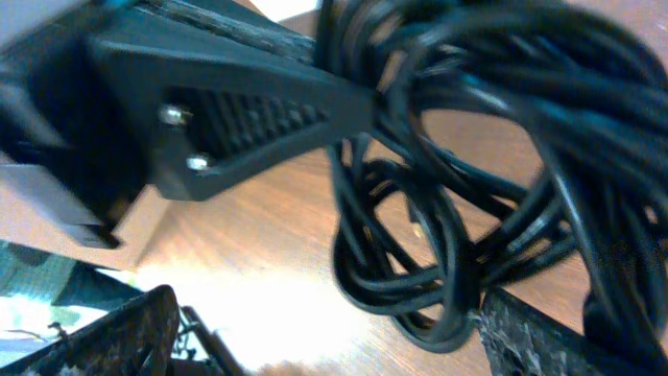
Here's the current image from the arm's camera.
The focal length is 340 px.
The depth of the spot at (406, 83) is 94mm.
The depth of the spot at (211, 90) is 104mm.
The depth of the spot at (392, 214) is 423mm.
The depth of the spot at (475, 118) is 405mm.
